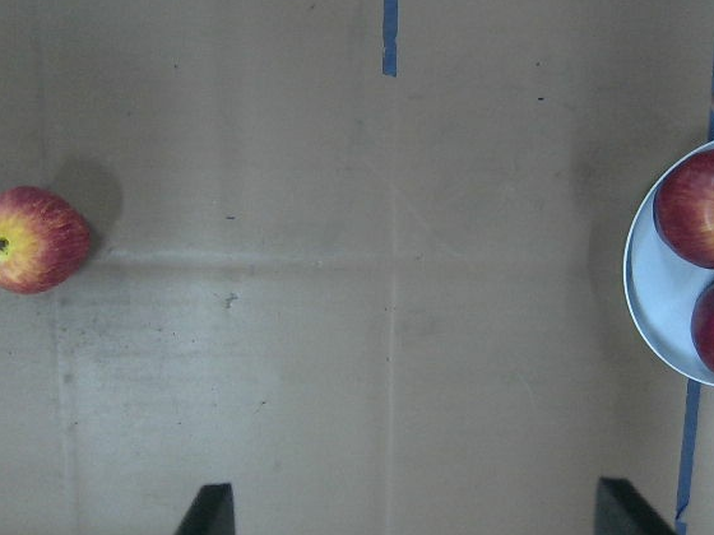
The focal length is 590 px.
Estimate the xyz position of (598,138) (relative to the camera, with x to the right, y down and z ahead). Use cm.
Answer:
(17.3, -9.3, 42.0)

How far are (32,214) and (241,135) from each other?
0.147 m

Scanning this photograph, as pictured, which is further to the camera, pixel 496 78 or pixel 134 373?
pixel 134 373

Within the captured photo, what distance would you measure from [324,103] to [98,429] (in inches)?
11.80

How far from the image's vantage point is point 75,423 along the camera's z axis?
1.490 ft

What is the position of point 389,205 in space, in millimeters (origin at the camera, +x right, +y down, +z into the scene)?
(24, -45, 429)

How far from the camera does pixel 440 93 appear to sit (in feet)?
1.377

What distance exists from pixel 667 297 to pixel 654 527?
0.342 meters

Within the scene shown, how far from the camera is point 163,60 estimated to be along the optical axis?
0.423m

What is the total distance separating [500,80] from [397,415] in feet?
0.844

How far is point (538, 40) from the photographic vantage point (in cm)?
41.4

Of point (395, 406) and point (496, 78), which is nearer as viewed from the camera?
point (496, 78)

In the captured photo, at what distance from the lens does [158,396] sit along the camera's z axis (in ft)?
1.476

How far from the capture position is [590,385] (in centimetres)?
44.0

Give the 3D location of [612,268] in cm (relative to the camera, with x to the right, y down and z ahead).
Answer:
(18.8, 0.0, 42.9)

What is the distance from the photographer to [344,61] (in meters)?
0.419

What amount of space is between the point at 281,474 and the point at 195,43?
12.77 inches

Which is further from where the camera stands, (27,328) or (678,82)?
(27,328)

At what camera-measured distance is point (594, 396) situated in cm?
44.1

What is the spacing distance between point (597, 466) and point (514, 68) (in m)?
0.306

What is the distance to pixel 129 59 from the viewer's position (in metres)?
0.423
